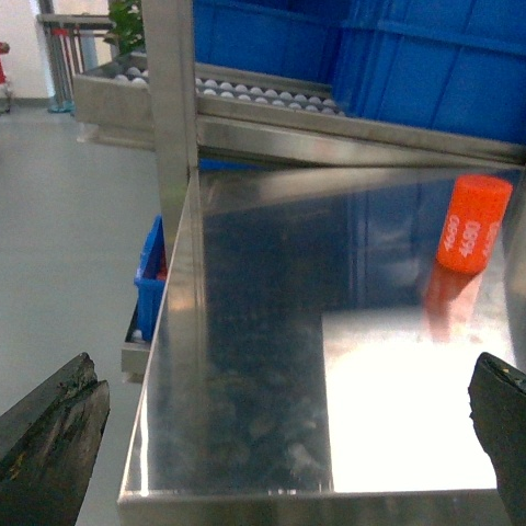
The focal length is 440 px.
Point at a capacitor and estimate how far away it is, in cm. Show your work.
Pixel: (473, 225)
Edges: (447, 215), (498, 231)
Span in the image = sqrt((498 - 447)**2 + (231 - 215)**2) = 53 px
Actual span ~ 4.6 cm
Depth = focal length * actual span / span in the image = 440 * 4.6 / 53 = 38.2 cm
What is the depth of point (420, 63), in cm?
72.7
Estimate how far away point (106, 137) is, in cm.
73.1
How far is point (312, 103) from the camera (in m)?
1.032
